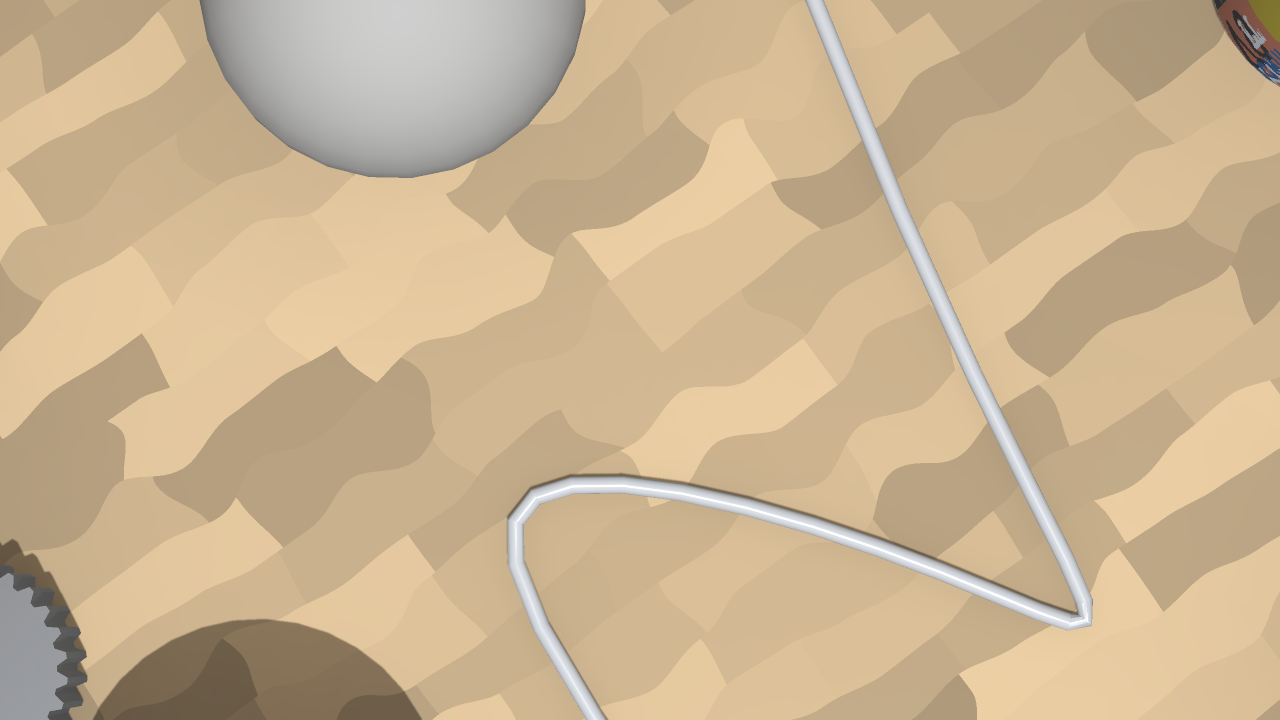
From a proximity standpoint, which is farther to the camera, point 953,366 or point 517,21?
point 953,366

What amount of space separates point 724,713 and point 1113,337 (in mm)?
98

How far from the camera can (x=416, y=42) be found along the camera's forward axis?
576 mm

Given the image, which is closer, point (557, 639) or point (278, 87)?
point (278, 87)

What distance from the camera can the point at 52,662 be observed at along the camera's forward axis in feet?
1.998

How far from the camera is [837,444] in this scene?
24.96 inches

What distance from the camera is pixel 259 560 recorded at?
632mm

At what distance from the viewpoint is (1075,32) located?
63.9cm

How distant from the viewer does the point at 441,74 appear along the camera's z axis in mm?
580

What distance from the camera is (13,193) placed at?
25.09 inches

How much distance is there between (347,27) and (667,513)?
11.4 centimetres

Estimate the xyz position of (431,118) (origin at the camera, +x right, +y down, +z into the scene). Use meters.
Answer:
(-0.035, -0.040, 0.585)

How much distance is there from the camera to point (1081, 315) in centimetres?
63.6

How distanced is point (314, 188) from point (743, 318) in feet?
0.267

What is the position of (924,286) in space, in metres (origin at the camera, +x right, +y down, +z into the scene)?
(0.051, -0.013, 0.634)

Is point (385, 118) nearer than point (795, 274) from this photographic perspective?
Yes

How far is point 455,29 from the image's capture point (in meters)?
0.577

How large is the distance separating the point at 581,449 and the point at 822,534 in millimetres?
46

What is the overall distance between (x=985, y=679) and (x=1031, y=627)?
0.012 m

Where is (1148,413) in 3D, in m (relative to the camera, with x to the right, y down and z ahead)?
(0.092, 0.010, 0.634)
